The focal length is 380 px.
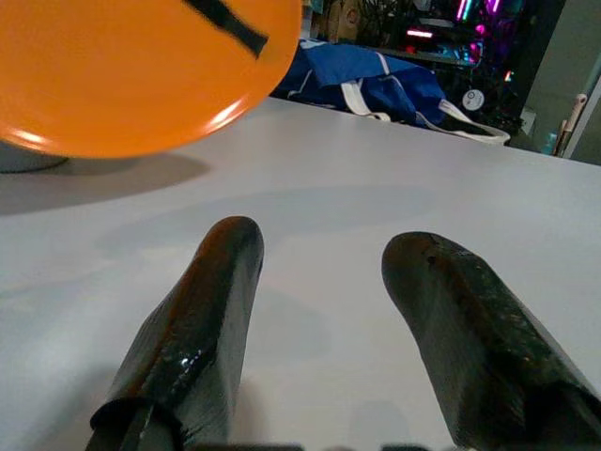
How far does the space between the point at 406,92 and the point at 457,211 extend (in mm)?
577

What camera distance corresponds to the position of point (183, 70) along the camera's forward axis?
0.28 meters

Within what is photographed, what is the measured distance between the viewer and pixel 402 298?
0.10 m

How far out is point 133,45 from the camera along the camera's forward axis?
0.828ft

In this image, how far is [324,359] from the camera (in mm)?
157

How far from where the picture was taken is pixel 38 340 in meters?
0.15

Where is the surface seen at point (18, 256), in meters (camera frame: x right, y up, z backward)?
(-0.147, -0.019, -0.198)

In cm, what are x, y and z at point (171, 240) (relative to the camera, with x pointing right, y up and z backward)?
(-7.8, -1.2, -23.1)

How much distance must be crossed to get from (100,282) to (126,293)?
1.6 centimetres

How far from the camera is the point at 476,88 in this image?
916 mm

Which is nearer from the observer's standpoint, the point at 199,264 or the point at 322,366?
the point at 199,264

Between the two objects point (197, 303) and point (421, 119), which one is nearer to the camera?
point (197, 303)

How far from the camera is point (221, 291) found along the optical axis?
6.8cm

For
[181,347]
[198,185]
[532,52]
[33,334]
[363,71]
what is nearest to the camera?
[181,347]

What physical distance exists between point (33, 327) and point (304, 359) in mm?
111

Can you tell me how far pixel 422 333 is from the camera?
8.8cm

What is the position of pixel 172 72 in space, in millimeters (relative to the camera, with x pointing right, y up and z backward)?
(-91, 106, -272)

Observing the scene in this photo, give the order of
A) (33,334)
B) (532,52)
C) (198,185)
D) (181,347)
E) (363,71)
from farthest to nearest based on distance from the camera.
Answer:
(532,52)
(363,71)
(198,185)
(33,334)
(181,347)

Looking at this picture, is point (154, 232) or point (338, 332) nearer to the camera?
point (338, 332)

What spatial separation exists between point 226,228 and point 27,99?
20.8 cm

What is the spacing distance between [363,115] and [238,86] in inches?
20.58

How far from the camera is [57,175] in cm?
30.6

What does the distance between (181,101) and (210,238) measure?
0.731 ft
